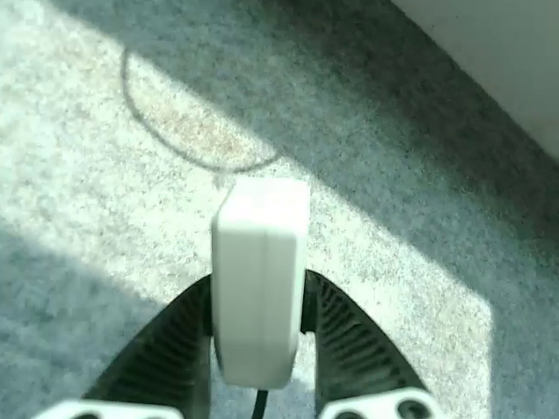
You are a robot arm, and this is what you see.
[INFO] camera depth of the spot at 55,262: 15.1 centimeters.
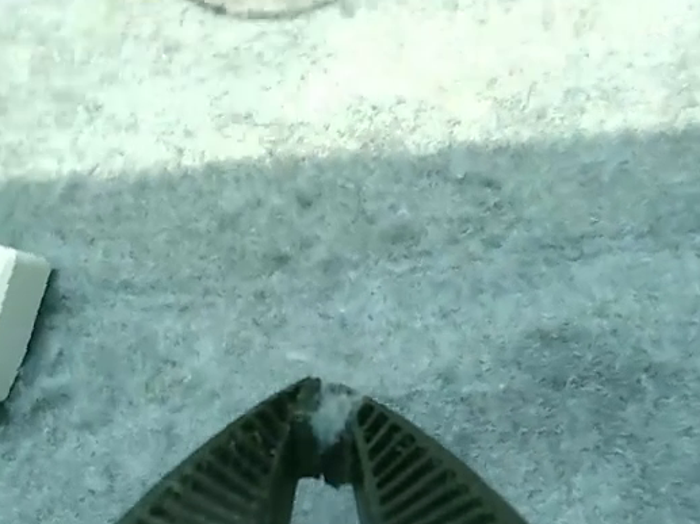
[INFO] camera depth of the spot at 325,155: 21.9 centimeters.
